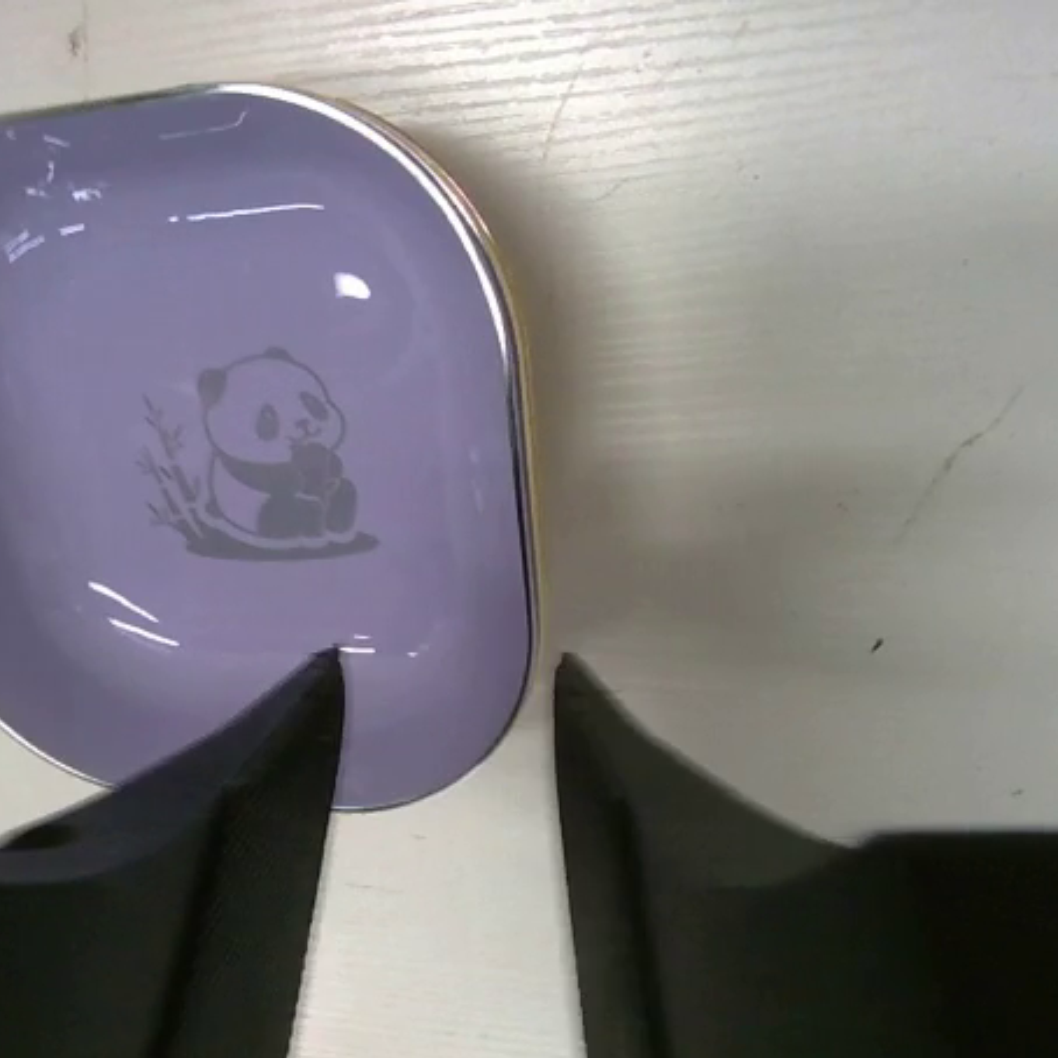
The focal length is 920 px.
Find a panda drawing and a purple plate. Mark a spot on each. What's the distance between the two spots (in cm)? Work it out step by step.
Panda drawing: at (280, 490), depth ~ 21.5 cm
Purple plate: at (175, 348), depth ~ 20.7 cm
Difference across the image ~ 3.9 cm
Depth difference = 21.5 - 20.7 = 0.8 cm
Total distance = sqrt(difference across the image**2 + depth difference**2) = sqrt(3.9**2 + 0.8**2) = 4.0 cm
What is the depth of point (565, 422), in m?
0.202
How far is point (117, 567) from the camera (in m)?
0.233
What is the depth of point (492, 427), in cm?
19.1
